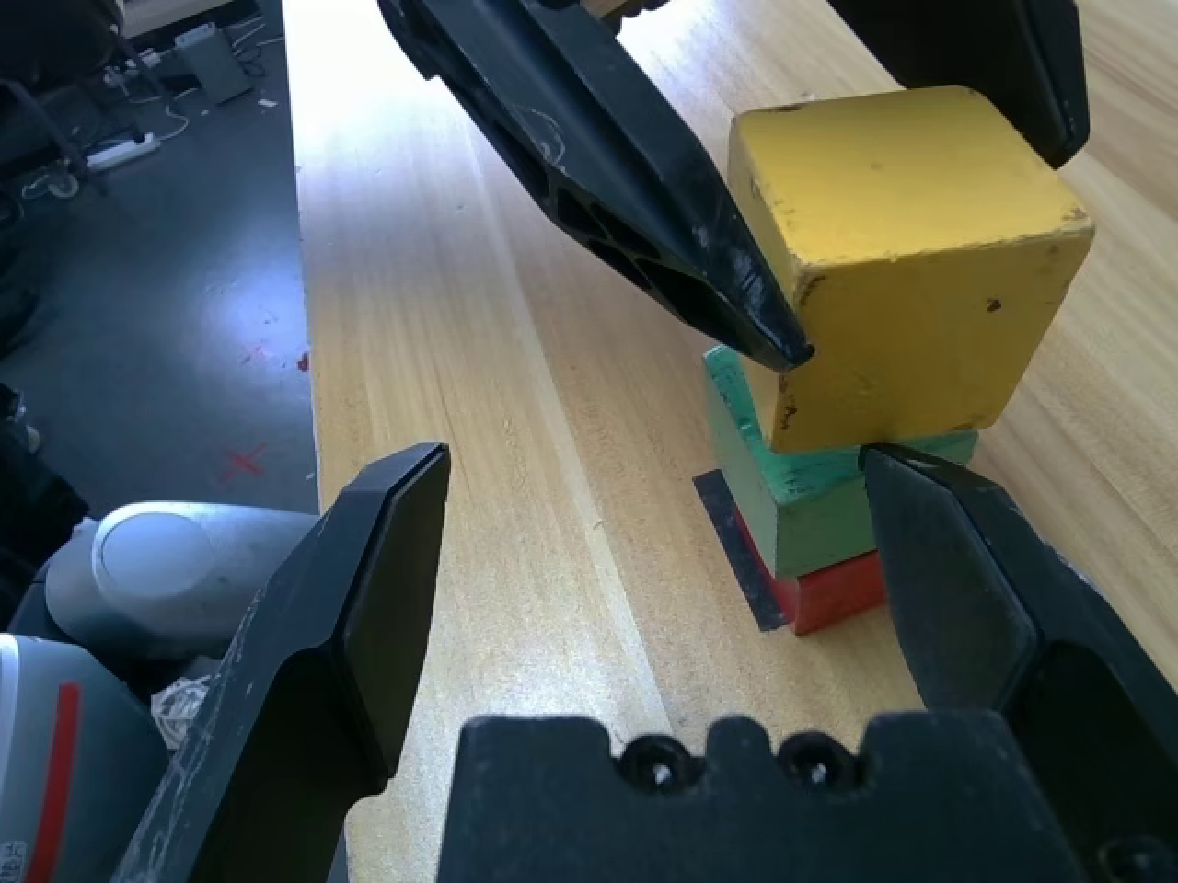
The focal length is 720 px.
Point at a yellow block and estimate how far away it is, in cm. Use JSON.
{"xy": [923, 240], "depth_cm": 9.2}
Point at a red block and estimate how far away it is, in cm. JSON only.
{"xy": [829, 596], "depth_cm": 18.1}
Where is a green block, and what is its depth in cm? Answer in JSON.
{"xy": [799, 501], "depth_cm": 13.5}
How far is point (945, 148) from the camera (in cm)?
10.3
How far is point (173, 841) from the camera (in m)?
0.06
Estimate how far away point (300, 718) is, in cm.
7.9
